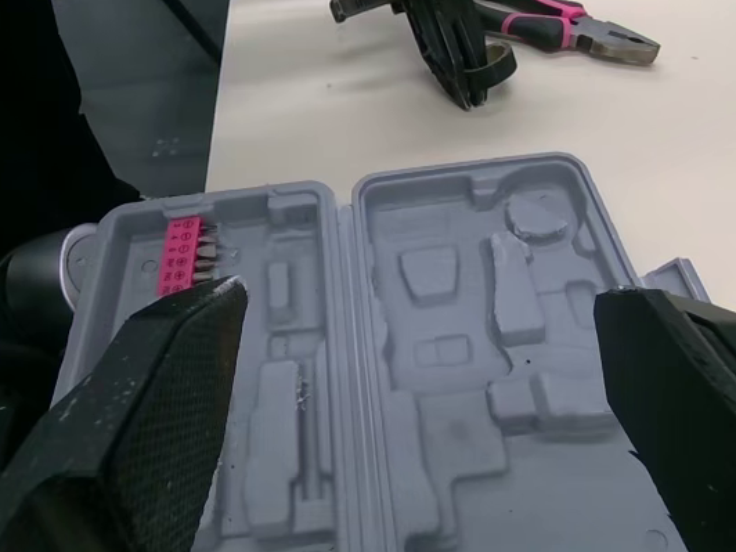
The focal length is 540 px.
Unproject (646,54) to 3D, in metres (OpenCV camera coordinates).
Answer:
(0.180, -0.143, 0.335)

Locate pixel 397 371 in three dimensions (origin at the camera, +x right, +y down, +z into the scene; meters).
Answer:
(0.013, 0.041, 0.233)

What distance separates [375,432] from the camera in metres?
0.203

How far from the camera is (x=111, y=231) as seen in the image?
0.269m

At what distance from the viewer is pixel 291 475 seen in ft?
0.661

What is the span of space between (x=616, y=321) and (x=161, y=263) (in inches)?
8.60

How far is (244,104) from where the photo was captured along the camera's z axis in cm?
35.4

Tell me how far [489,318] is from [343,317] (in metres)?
0.065

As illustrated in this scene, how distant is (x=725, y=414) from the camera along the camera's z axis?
0.199 feet

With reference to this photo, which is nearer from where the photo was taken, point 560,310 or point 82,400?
point 82,400

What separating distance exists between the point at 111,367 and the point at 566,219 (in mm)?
238

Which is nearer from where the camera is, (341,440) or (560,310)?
(341,440)

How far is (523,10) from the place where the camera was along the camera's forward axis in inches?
14.65

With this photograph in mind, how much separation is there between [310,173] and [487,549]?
8.33 inches

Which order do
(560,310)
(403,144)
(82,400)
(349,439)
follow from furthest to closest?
(403,144), (560,310), (349,439), (82,400)

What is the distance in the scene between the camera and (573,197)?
0.267 meters

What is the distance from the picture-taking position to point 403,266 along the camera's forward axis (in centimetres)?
25.9

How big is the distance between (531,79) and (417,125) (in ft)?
0.285

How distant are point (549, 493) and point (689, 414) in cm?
15.0

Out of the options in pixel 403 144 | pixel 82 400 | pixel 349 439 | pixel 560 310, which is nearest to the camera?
pixel 82 400

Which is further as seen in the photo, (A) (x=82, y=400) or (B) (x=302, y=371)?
(B) (x=302, y=371)

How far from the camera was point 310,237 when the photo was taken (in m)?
0.275

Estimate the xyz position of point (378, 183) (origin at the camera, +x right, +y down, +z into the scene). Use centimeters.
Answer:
(0.5, -4.7, 27.4)
